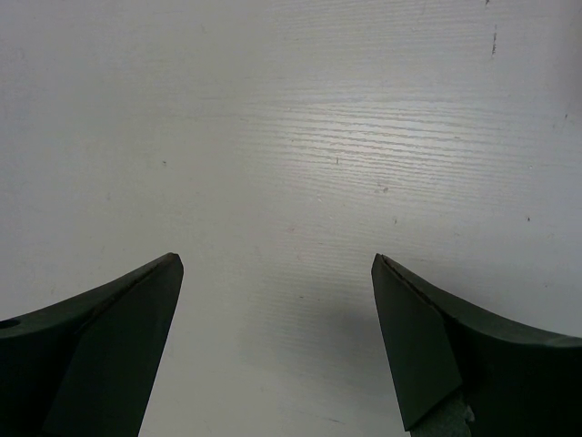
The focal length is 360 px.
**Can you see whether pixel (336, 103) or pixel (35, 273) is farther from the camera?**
It's pixel (35, 273).

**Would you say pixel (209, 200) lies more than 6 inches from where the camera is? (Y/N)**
Y

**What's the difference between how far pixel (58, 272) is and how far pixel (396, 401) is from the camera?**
3.9 inches behind.

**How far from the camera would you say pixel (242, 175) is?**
About 11.2 inches from the camera.

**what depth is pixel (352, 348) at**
Roughly 10.3 inches from the viewpoint.

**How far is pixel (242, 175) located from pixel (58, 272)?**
Roughly 8.9 inches.

